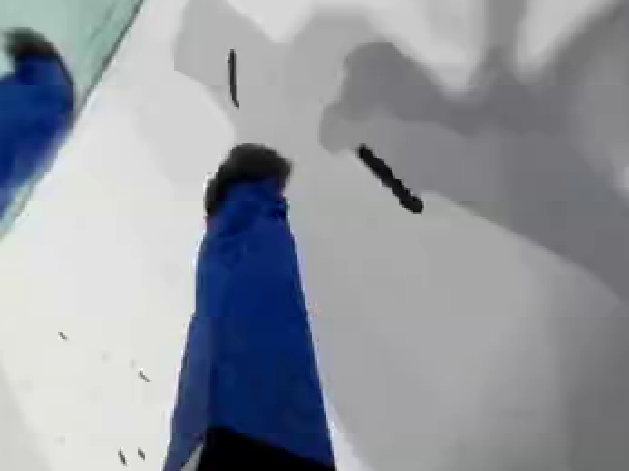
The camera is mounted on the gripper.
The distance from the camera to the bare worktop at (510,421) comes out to 0.198 m.
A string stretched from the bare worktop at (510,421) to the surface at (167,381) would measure 0.113 m.
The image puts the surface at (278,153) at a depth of 0.225 m.
